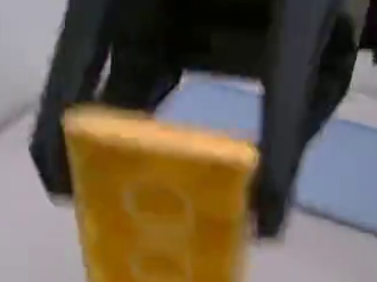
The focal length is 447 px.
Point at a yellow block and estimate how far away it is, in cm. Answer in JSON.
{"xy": [160, 223], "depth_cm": 7.7}
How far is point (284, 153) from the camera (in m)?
0.067
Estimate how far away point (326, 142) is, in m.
0.694
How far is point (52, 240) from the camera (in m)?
0.440
